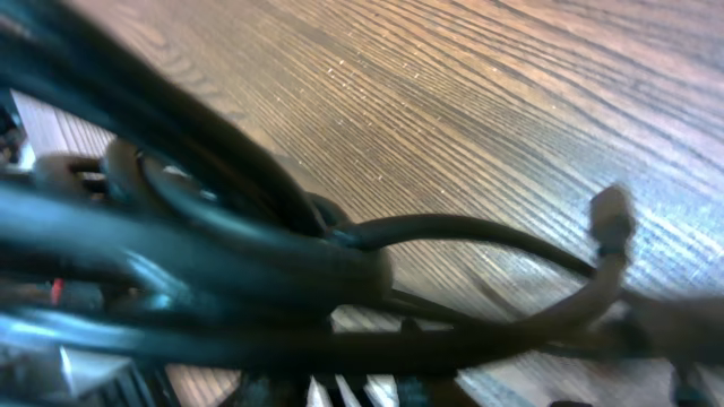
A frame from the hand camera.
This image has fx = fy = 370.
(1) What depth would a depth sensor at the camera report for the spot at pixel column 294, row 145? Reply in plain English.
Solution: The depth of the spot at pixel column 294, row 145 is 28.1 cm.
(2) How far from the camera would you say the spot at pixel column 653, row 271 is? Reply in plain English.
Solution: By my estimate, the spot at pixel column 653, row 271 is 15.8 cm from the camera.
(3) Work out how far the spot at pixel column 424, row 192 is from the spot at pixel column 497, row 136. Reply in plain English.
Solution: The distance of the spot at pixel column 424, row 192 from the spot at pixel column 497, row 136 is about 5.1 cm.
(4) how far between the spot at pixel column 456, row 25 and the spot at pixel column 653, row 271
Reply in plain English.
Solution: The distance separating the spot at pixel column 456, row 25 and the spot at pixel column 653, row 271 is roughly 17.3 cm.
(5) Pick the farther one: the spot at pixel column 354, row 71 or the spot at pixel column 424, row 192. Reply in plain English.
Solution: For the spot at pixel column 354, row 71 versus the spot at pixel column 424, row 192, the deeper object is the spot at pixel column 354, row 71.
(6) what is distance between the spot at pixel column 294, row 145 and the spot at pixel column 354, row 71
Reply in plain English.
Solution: Measured point to point, the spot at pixel column 294, row 145 and the spot at pixel column 354, row 71 are 7.0 cm apart.
